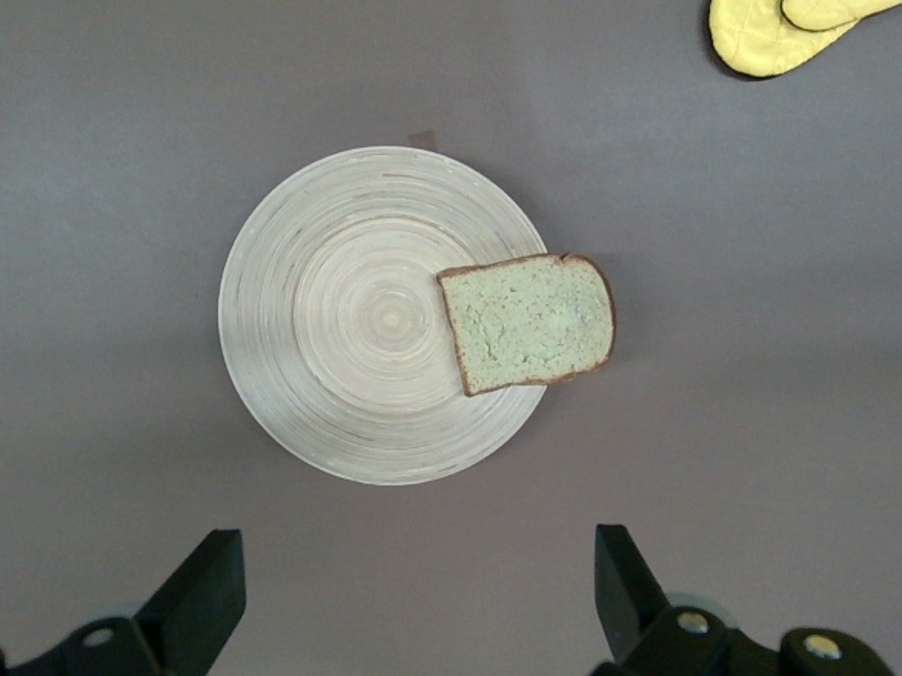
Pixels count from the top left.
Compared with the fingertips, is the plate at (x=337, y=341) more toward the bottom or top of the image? Top
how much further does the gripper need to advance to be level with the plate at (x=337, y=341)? Around 393mm
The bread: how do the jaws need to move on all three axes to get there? Right: 71mm; up: 28mm; forward: 344mm
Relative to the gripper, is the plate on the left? Yes
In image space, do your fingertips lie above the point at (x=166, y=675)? Yes
